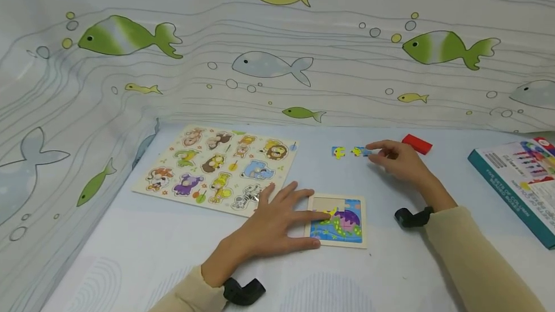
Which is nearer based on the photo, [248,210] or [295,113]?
[248,210]

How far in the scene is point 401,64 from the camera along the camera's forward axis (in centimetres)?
50.3

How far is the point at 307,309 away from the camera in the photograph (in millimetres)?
395

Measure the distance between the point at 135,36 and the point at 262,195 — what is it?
38.8 centimetres

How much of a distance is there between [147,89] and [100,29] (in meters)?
0.134

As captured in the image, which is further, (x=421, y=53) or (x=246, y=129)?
(x=246, y=129)

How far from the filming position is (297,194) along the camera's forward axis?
0.495m

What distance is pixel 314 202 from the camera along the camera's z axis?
510mm

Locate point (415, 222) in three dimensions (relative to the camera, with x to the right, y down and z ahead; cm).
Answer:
(23.9, 12.9, 44.2)

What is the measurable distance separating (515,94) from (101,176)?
0.839m

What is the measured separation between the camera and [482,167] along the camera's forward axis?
510mm

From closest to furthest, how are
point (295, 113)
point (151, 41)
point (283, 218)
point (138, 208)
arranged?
point (283, 218) → point (151, 41) → point (138, 208) → point (295, 113)

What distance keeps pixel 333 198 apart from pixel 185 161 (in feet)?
1.097

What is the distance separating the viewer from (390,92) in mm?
553

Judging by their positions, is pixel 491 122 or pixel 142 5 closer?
pixel 142 5

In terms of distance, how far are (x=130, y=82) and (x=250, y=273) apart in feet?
1.523

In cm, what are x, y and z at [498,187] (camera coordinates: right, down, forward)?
(43.0, 7.0, 47.8)

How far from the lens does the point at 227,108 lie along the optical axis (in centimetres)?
65.4

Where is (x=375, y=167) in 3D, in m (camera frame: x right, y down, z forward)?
(0.210, 0.027, 0.550)

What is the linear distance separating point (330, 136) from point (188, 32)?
37.7 centimetres

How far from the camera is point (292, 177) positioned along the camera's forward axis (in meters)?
0.555

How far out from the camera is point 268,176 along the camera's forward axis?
560 mm

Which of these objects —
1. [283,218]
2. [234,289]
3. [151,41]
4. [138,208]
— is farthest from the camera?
[138,208]
